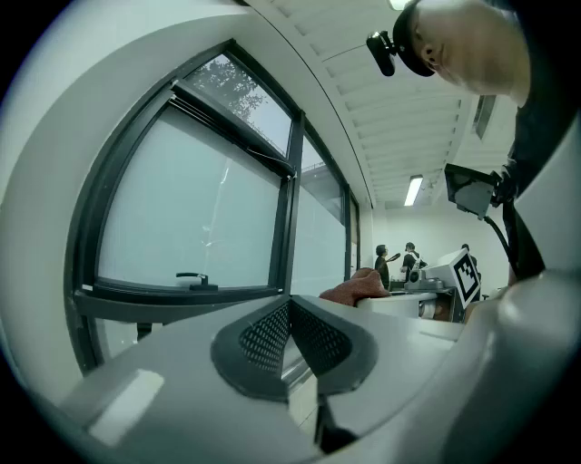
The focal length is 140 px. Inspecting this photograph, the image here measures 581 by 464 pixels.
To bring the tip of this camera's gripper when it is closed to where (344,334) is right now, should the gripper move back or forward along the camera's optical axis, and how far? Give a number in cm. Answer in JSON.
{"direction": "back", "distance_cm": 5.3}

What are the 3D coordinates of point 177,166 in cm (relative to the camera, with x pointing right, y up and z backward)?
(-47.3, 26.8, -44.2)

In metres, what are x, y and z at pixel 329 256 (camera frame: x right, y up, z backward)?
(0.466, -0.316, -1.637)

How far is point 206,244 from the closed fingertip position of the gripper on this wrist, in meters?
0.570

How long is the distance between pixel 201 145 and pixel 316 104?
1327 mm

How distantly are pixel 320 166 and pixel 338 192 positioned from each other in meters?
0.726

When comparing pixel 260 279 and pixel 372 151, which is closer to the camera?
pixel 260 279

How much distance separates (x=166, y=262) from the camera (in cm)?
40.1

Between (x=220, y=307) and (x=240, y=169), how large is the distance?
2.293 ft

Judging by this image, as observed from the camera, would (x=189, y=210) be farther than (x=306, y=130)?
No

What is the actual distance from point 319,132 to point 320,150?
0.783 ft

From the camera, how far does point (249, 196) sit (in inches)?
29.29

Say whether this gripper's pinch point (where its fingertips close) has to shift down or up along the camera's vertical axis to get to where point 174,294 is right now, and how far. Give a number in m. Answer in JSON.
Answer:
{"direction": "down", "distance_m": 0.171}

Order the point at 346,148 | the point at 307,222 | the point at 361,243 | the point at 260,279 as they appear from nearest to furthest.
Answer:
the point at 260,279
the point at 307,222
the point at 346,148
the point at 361,243

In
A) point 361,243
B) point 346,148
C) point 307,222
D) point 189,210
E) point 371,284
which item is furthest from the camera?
point 361,243

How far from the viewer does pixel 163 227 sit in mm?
405

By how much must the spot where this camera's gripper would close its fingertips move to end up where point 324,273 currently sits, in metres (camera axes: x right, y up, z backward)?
(0.372, -0.437, -1.393)

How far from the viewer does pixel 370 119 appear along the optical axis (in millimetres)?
1297

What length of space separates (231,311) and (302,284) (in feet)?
3.712

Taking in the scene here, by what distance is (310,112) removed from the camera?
1244mm

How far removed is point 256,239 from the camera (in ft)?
2.527

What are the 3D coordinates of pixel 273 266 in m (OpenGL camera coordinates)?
(-0.108, -0.225, -0.821)

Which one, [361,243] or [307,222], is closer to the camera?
[307,222]

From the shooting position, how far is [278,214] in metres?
0.904

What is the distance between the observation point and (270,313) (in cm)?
7.9

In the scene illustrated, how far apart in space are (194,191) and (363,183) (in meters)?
2.879

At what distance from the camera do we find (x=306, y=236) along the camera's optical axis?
1.235 meters
